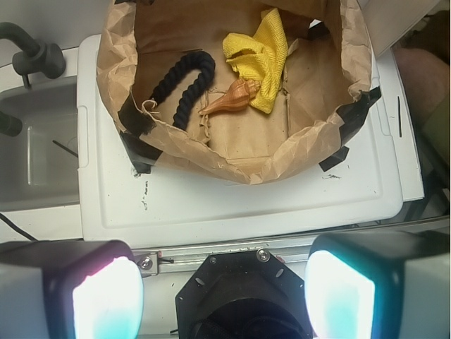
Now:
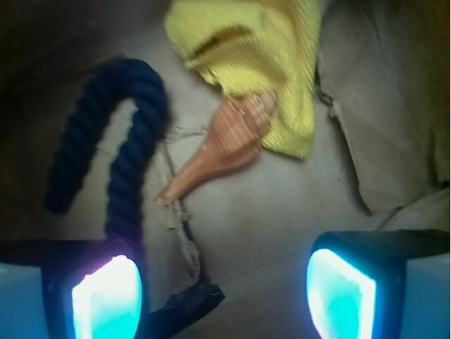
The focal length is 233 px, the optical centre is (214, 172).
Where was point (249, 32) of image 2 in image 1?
[254, 53]
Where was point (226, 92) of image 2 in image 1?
[240, 75]
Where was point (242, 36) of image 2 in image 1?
[252, 54]
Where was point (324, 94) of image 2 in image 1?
[284, 89]
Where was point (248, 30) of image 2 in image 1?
[254, 51]
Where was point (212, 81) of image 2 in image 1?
[236, 70]
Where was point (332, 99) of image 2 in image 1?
[287, 92]
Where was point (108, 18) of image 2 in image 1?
[199, 31]
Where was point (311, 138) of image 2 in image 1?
[271, 103]
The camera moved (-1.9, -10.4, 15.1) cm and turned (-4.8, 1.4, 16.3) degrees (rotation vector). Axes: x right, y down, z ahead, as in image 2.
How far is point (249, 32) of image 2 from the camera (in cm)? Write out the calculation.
Match in image 1: (254, 53)
Lens distortion: small
Corrected for the turn = (254, 53) rotated by (4.8, -1.4, -16.3) degrees = (211, 22)
Parallax in x = 211 − 249 = -38 px
Pixels from centre = 211 − 214 = -3 px
Depth = (focal length × move right − pixels from centre × move ahead) / parallax = (233 × (-1.9) − (-3) × 15.1) / (-38) = (-442.7 − (-45.3)) / (-38) = -397.4 / (-38) = 10.5 cm
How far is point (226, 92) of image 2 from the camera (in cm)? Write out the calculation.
Match in image 1: (240, 75)
Lens distortion: small
Corrected for the turn = (240, 75) rotated by (4.8, -1.4, -16.3) degrees = (203, 49)
Parallax in y = 49 − 92 = -43 px
Pixels from centre = 49 − 172 = -123 px
Depth = (focal length × move down − pixels from centre × move ahead) / parallax = (233 × (-10.4) − (-123) × 15.1) / (-43) = (-2423.2 − (-1857.3)) / (-43) = -565.9 / (-43) = 13.2 cm
